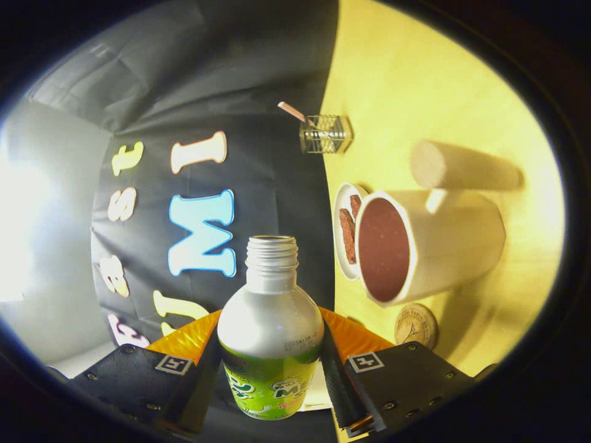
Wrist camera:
Q1. What's the camera's distance to the surface at (381, 326) (cm)? A rough figure will do.
A1. 26 cm, roughly.

Q2. What's the camera's distance to the surface at (102, 217) (cm)? A rough figure will do.
A2. 75 cm, roughly.

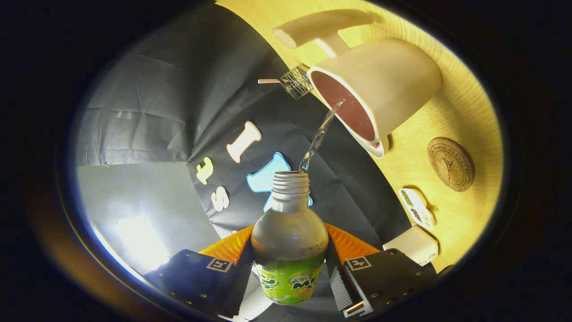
Q3. What's the camera's distance to the surface at (256, 116) (cm)? A rough figure will do.
A3. 84 cm, roughly.

Q4. What's the camera's distance to the surface at (223, 235) (cm)? A rough figure will do.
A4. 100 cm, roughly.

